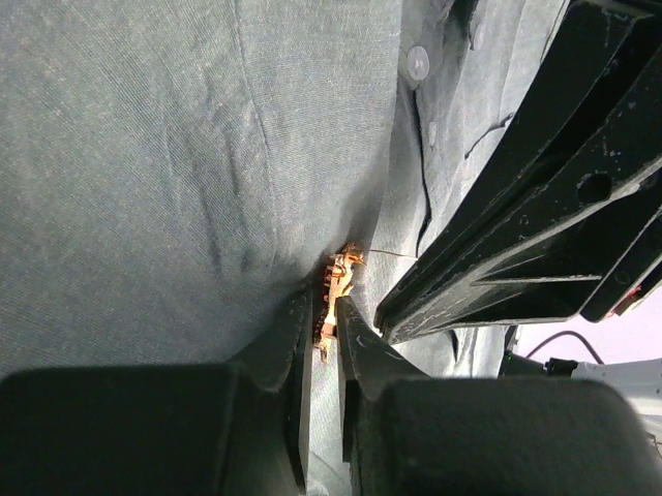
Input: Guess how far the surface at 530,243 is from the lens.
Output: 12.1 centimetres, roughly.
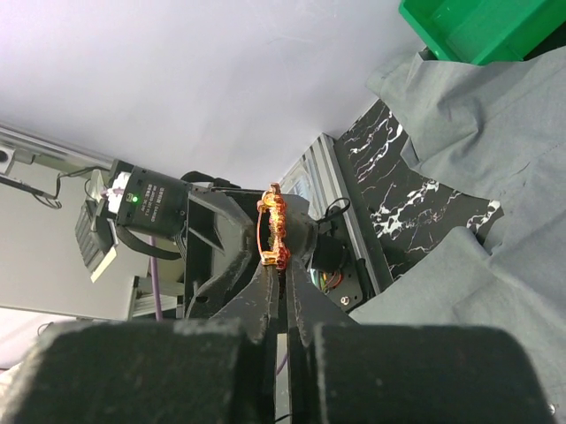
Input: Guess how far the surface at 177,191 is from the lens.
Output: 29.5 centimetres, roughly.
